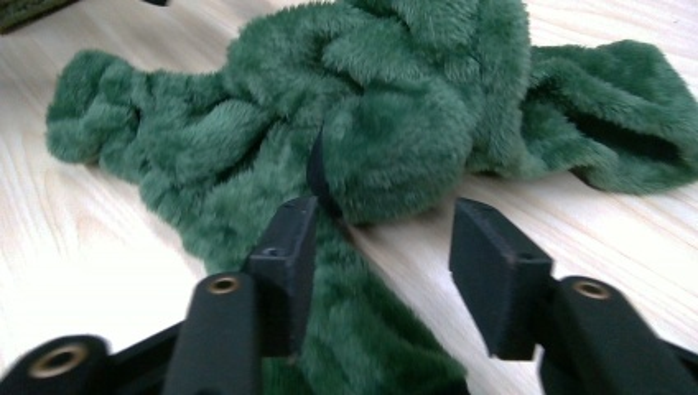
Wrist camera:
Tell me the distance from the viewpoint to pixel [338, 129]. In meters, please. 0.132 m.
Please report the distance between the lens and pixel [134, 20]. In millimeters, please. It's roughly 262 mm from the lens.
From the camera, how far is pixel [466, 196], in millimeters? About 167 mm from the camera.
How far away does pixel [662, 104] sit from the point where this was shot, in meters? I'd say 0.145 m.
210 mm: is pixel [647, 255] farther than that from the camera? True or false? False
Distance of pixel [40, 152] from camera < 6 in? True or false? False
